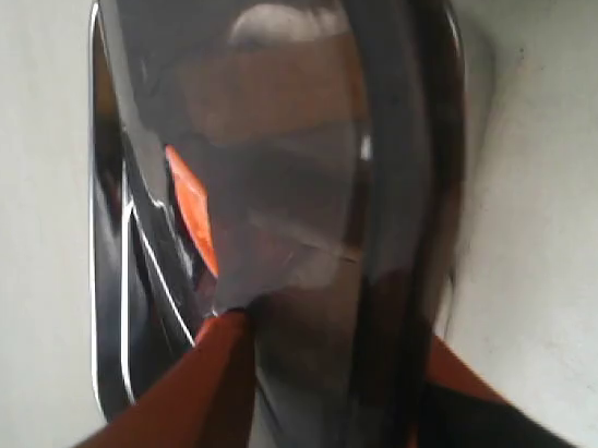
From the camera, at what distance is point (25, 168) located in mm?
386

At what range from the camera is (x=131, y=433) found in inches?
2.87

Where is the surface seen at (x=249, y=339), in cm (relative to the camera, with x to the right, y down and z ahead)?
(-1.0, 2.4, 11.3)

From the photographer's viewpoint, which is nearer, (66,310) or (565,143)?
(565,143)

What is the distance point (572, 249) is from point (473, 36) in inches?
3.13

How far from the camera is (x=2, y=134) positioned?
1.302ft

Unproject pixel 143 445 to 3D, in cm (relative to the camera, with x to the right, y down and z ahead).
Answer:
(-1.9, 2.8, 7.0)

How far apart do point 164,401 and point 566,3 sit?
0.535ft

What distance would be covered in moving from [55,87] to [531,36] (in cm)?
28.9

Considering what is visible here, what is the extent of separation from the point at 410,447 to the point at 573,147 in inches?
4.70

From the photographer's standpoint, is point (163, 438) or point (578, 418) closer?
point (163, 438)

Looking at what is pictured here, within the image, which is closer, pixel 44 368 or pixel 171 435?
pixel 171 435

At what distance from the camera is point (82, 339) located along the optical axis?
1.258 ft

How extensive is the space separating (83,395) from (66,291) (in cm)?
7.7

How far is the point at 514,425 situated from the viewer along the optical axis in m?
0.074

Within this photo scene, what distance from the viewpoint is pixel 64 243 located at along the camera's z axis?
374 mm

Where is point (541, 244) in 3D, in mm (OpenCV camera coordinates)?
(84, 7, 185)

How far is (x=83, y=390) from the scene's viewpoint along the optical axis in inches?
15.56

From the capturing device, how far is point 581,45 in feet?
0.540

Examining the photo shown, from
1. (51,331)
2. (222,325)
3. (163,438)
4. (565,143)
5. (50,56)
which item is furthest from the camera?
(51,331)

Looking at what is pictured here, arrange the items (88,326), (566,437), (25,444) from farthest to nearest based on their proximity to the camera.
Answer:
(25,444) > (88,326) > (566,437)

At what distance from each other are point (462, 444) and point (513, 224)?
0.441ft

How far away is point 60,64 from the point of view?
337 mm
